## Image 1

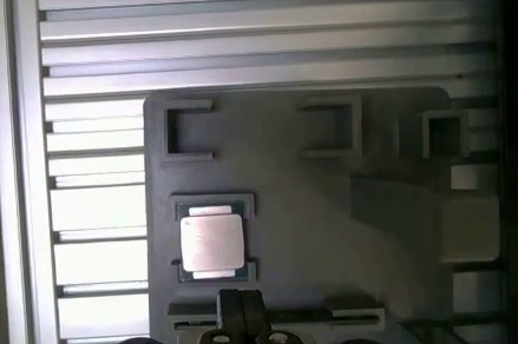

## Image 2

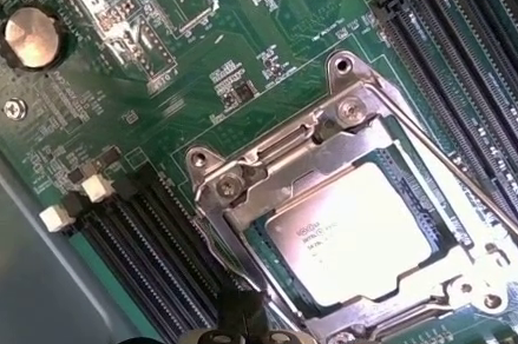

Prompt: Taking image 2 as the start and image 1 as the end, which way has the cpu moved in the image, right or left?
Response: left

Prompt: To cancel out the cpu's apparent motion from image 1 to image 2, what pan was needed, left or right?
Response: right

